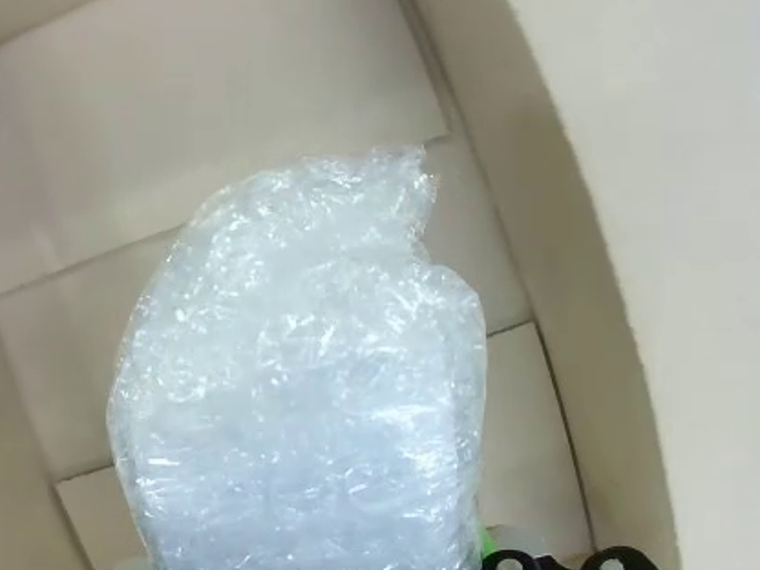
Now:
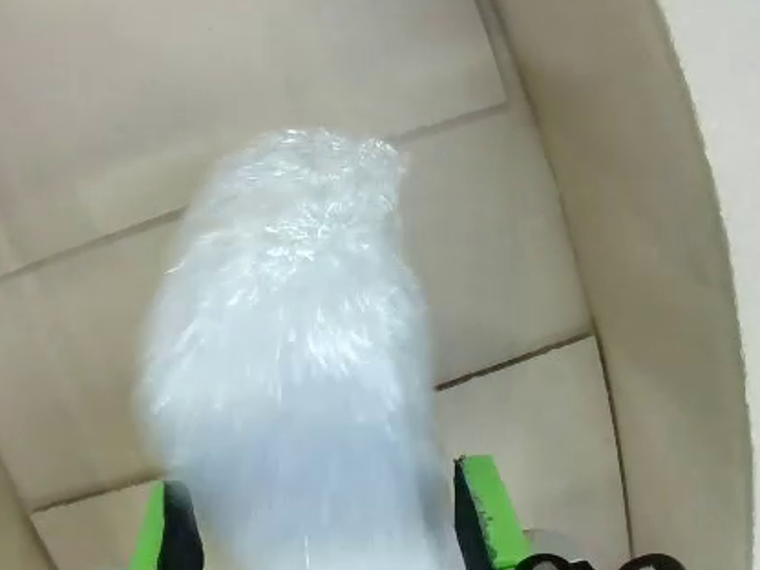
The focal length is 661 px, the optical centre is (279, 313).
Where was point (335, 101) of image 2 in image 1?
[313, 137]
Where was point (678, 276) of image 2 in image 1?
[572, 241]
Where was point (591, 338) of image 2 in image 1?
[530, 324]
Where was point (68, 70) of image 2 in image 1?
[105, 114]
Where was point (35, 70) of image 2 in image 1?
[79, 113]
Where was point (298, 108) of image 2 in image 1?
[285, 143]
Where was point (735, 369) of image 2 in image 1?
[617, 302]
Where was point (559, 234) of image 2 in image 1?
[498, 239]
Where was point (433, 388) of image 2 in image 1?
hidden
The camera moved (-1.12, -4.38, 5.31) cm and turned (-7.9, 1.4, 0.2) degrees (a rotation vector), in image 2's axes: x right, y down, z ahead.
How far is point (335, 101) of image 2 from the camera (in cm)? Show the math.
In image 1: (313, 137)
Lens distortion: too large to triangulate
Depth by eye ≈ 22.2 cm
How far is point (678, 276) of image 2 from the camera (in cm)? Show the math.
In image 1: (572, 241)
Lens distortion: too large to triangulate
Depth by eye ≈ 15.3 cm
